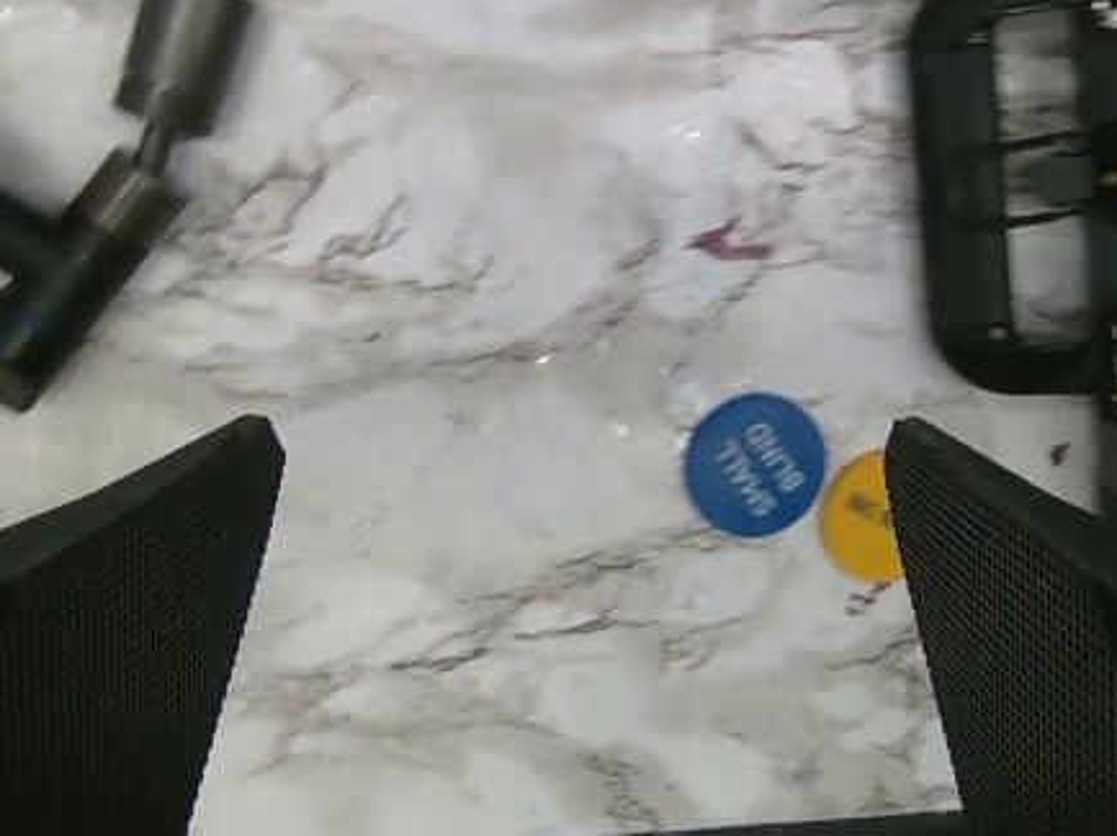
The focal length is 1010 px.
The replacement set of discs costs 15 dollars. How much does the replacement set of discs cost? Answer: 15 dollars
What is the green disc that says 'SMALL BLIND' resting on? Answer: The 'SMALL BLIND' disc is blue, not green, and it rests on a marble-patterned surface.
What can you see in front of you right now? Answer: I see a marble-patterned surface with two round printed discs on it, black equipment near the top corners, and my two dark gripper fingers at the sides.
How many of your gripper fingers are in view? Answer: Two
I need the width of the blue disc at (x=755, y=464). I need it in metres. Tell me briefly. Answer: roughly 0.049 m
